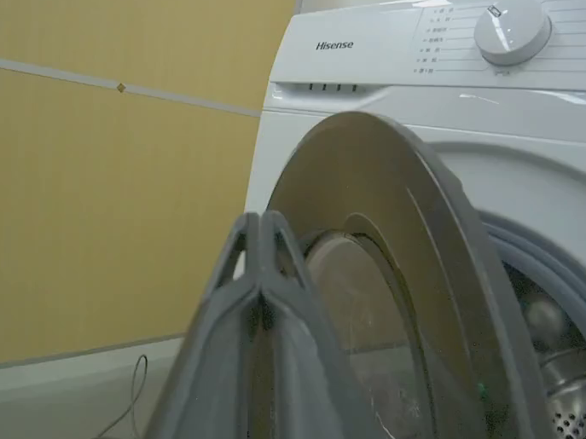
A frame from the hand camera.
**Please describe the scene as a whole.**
A white Hisense washing machine with a control dial stands on the right, with its round door open and part of its metal drum visible. The grey jaws of a gripper extend up from the bottom of the view. Behind them is a yellowish wall with a pale strip running across it, and a thin dark cable is visible at the lower left.

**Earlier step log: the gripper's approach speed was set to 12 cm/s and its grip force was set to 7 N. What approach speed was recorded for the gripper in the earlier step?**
12 cm/s

**Which is at less depth: the point at 162,238 or the point at 575,27?**
The point at 575,27 is closer to the camera.

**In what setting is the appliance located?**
It is indoors, beside a yellowish wall.

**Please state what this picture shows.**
The picture shows a gripper positioned in front of a white front-loading washing machine whose round door is open.

**camera distance: the washing machine located at 335,45 less than the point at 151,60? Answer yes or no.**
yes

